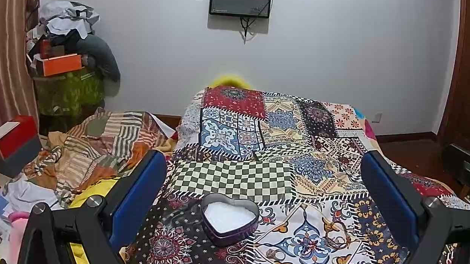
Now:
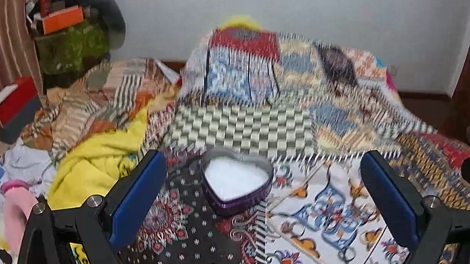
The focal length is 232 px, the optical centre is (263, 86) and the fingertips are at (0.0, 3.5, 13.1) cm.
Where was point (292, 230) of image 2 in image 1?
[275, 256]
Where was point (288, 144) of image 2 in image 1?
[271, 191]
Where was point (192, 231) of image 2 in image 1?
[195, 257]
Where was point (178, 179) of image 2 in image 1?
[182, 218]
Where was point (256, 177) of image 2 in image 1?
[245, 216]
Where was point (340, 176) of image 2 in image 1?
[315, 215]
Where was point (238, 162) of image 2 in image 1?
[231, 206]
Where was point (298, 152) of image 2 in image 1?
[279, 197]
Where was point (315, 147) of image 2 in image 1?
[293, 193]
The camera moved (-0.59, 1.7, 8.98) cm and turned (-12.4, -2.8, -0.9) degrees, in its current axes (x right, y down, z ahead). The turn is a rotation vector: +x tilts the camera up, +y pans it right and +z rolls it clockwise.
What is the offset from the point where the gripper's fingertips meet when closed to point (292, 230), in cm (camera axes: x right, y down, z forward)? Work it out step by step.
Match in image 1: (275, 256)
Lens distortion: too large to triangulate
Depth by eye ≈ 24.2 cm
Right of the camera ≈ 3.5 cm
Down from the camera ≈ 17.5 cm
Offset = (right, down, depth) − fingertips = (3.5, 17.5, 24.2) − (0.0, 3.5, 13.1) = (3.5, 14.0, 11.1) cm
Would closing now pinch that exact spot? no
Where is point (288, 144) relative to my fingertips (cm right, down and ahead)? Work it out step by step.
Match in image 1: (271, 191)
Lens distortion: small
With the camera's turn undone = (271, 191) rotated by (12.4, 2.8, 0.9) degrees = (280, 135)
Shift in y = 135 − 144 = -9 px, too small to triangulate
Depth by eye ≈ 36.6 cm
Right of the camera ≈ 4.0 cm
Down from the camera ≈ 9.3 cm
Offset = (right, down, depth) − fingertips = (4.0, 9.3, 36.6) − (0.0, 3.5, 13.1) = (4.0, 5.8, 23.5) cm
Would closing now pinch that exact spot? no
